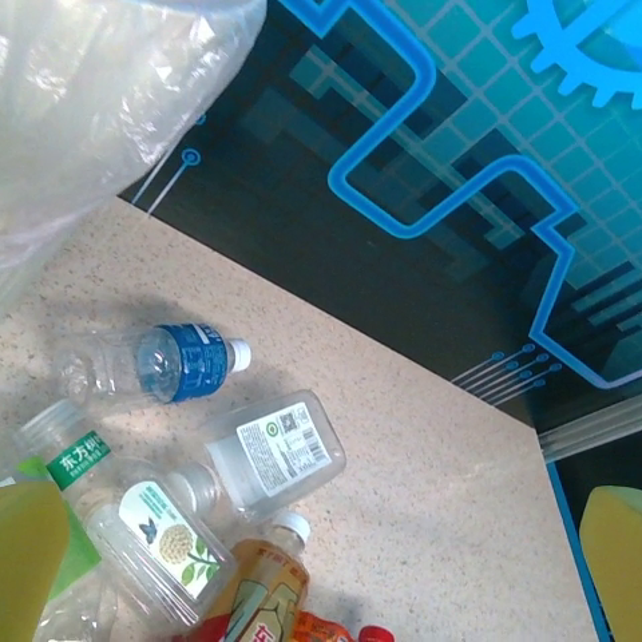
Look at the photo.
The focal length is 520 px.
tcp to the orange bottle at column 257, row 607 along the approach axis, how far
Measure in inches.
Approximately 5.7 in.
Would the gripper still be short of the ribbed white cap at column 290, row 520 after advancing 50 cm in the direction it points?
No.
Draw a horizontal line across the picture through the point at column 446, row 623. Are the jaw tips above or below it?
The jaw tips appear above the point at column 446, row 623 in the picture.
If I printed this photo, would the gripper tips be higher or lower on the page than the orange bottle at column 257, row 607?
The gripper tips are higher in the photo.
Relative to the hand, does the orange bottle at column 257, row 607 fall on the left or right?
Going by the photo, left.
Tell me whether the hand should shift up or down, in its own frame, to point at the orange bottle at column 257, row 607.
You'd move down.
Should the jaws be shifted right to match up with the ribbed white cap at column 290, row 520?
No.
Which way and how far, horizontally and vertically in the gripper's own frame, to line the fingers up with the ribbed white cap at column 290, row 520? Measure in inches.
You'd move 1.0 in left and 10.0 in down.
